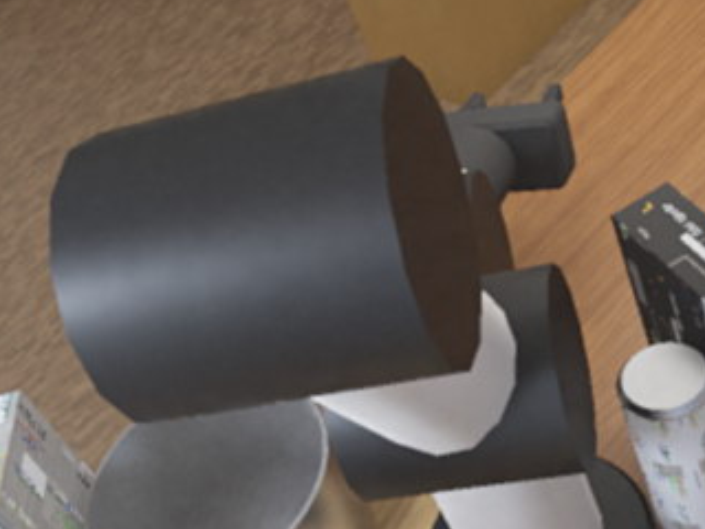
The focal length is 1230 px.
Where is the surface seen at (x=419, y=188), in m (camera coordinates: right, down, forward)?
(0.021, -0.024, 0.393)

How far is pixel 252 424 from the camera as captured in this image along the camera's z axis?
0.861 meters

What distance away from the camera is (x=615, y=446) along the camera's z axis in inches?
31.30

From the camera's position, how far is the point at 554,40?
109.82 inches

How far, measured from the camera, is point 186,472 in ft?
2.857

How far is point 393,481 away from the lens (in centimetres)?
60.4

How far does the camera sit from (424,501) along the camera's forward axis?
0.816m

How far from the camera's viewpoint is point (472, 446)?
58.0 cm

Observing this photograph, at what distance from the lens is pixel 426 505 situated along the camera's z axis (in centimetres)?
81.3

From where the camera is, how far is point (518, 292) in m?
0.587

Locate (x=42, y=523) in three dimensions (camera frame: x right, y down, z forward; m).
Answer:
(-0.189, 0.158, 0.744)
